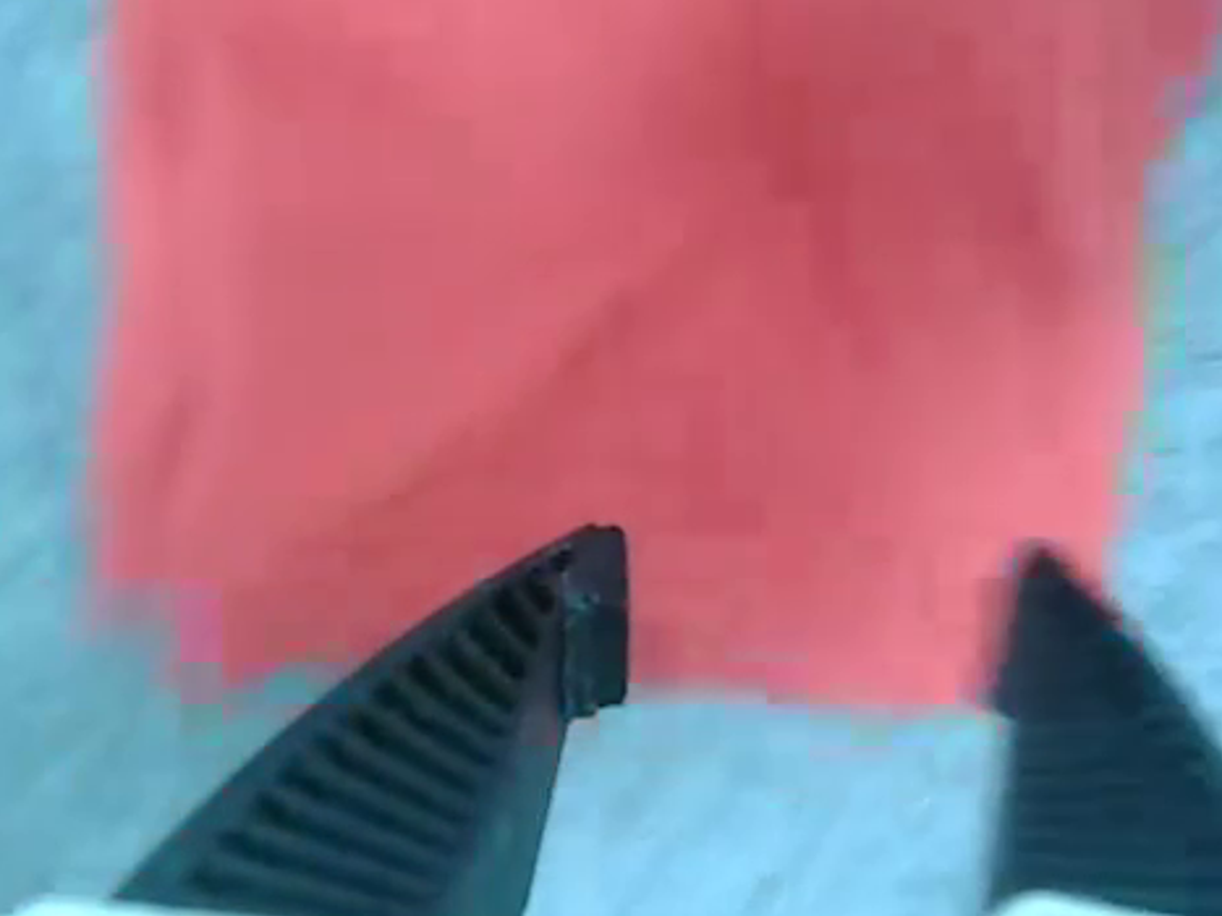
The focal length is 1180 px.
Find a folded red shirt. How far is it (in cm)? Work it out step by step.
Pixel: (629, 187)
Opposite edges: (104, 193), (1139, 225)
Size in the image = √((1139 - 104)² + (225 - 193)²) = 1035 px
Actual size ≈ 16.6 cm
Depth = focal length · actual size / size in the image = 1180 · 16.6 / 1035 = 18.9 cm
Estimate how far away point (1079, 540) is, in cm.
21.6
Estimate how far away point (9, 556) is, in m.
0.190
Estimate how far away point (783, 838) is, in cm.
22.5
